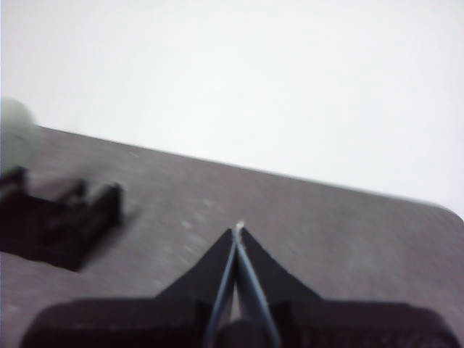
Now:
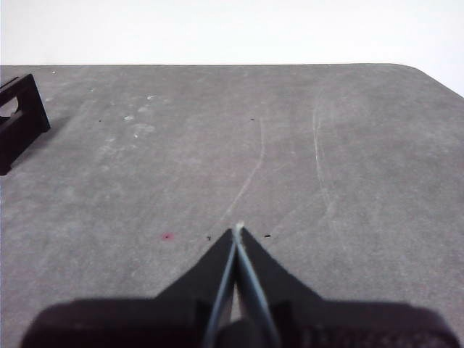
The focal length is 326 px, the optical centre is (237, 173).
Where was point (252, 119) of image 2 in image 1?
[292, 251]
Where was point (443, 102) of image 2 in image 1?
out of view
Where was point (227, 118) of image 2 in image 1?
[270, 244]
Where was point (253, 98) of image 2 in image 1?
[297, 223]
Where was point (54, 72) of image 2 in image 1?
[132, 154]
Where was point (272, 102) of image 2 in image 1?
[313, 232]
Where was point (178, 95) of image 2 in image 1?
[231, 204]
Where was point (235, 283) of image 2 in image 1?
on the gripper
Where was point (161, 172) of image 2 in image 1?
hidden
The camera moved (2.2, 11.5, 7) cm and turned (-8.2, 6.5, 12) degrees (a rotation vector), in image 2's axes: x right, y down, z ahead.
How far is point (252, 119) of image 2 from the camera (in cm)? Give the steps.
In image 1: (292, 251)
Lens distortion: small
Corrected for the turn = (292, 251) rotated by (8.2, -6.5, -12) degrees = (264, 194)
Parallax in y = 194 − 119 = 75 px
Pixels from centre = 194 − 173 = 21 px
Depth = (focal length × move down − pixels from centre × move ahead) ÷ parallax = (326 × 11.5 − 21 × 7) ÷ 75 = (3749 − 147) ÷ 75 = 3602 ÷ 75 = 48.0 cm
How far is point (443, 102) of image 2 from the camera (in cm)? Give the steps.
In image 1: out of view, so can't triangulate
Depth ≈ 53.7 cm
